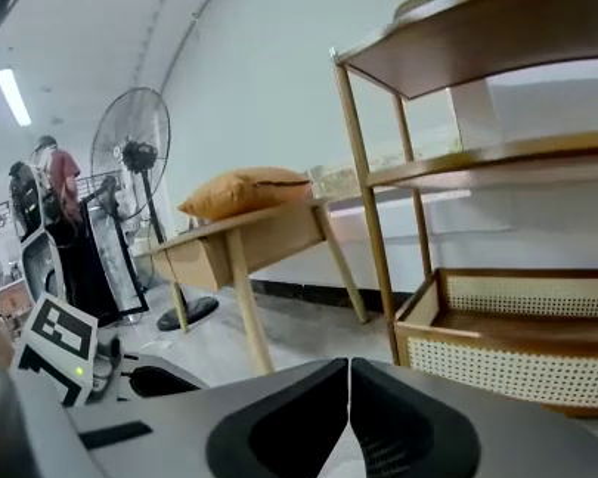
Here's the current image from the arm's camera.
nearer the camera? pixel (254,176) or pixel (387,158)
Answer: The nearer one is pixel (254,176).
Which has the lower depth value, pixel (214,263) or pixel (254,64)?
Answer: pixel (214,263)
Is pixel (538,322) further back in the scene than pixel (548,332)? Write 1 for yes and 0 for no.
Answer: 1
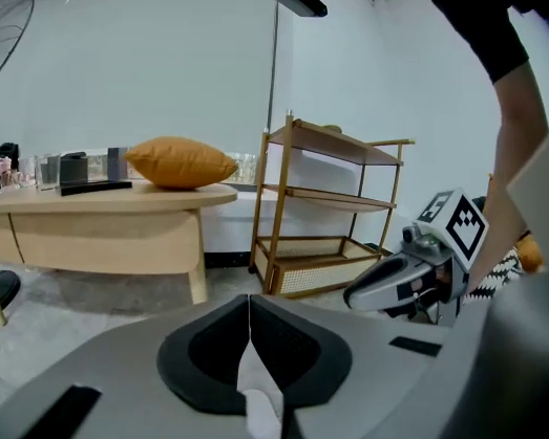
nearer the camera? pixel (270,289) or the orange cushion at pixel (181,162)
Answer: The nearer one is the orange cushion at pixel (181,162).
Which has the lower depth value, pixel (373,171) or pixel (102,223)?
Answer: pixel (102,223)
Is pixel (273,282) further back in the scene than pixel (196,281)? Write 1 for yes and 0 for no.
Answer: 1
